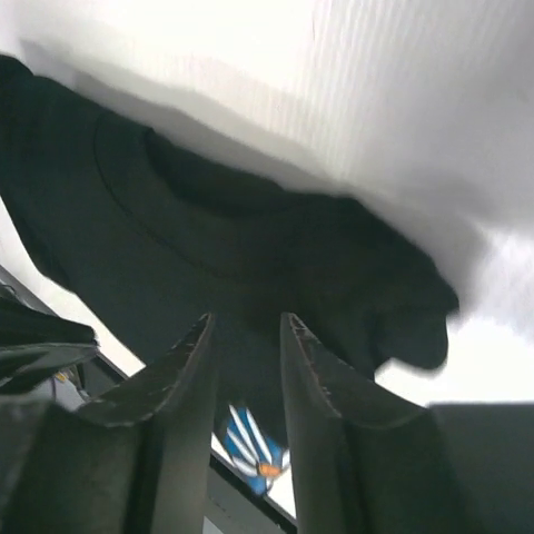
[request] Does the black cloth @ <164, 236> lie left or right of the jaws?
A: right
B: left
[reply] B: left
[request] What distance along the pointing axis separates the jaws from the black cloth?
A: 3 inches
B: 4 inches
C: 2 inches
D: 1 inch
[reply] C: 2 inches
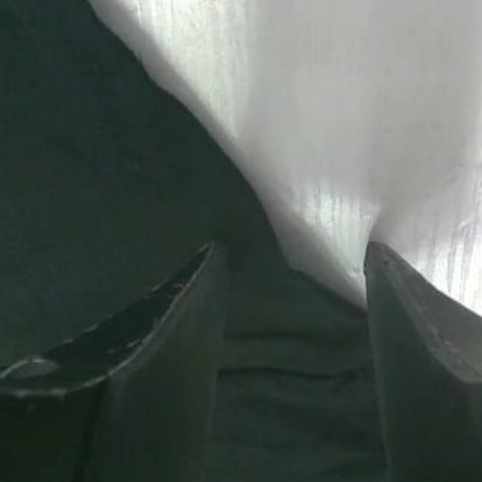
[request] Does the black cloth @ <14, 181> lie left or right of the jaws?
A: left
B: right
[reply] A: left
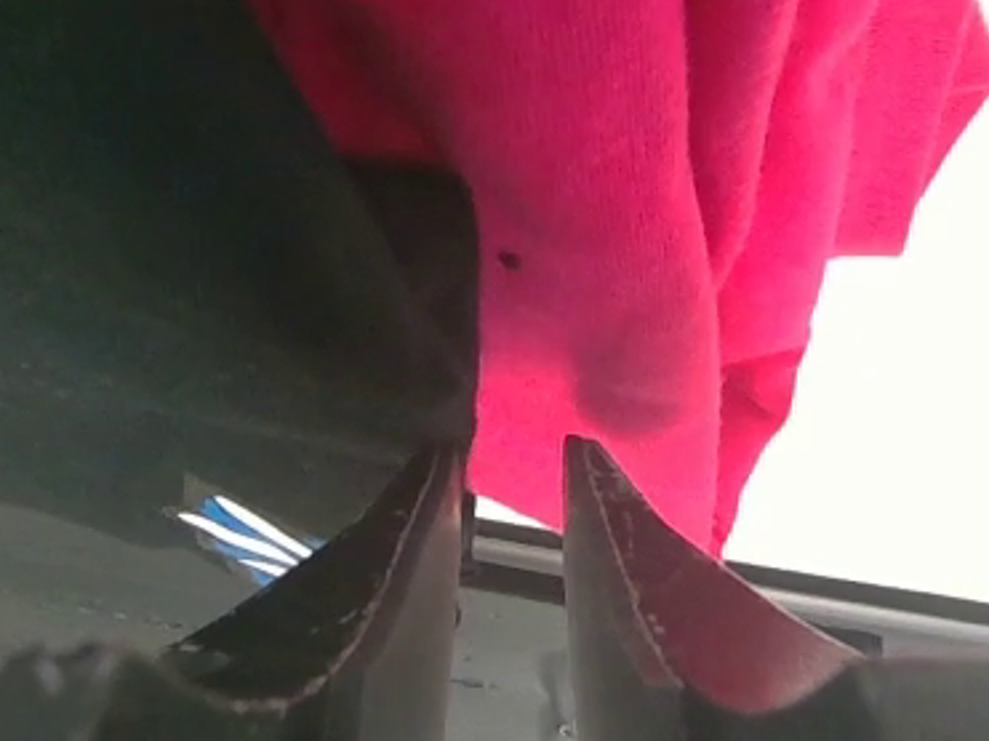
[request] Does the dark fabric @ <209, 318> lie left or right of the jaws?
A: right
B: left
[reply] B: left
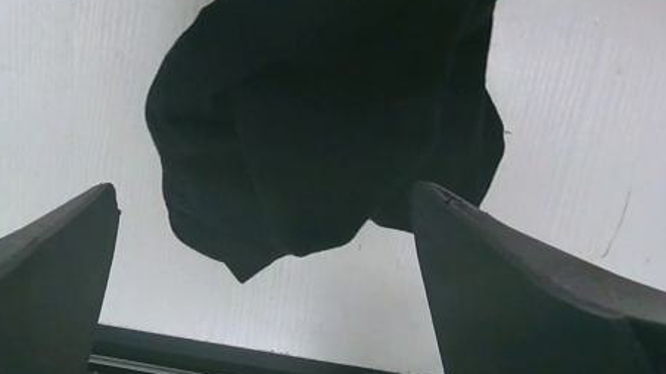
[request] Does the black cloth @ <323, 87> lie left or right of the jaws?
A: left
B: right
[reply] B: right
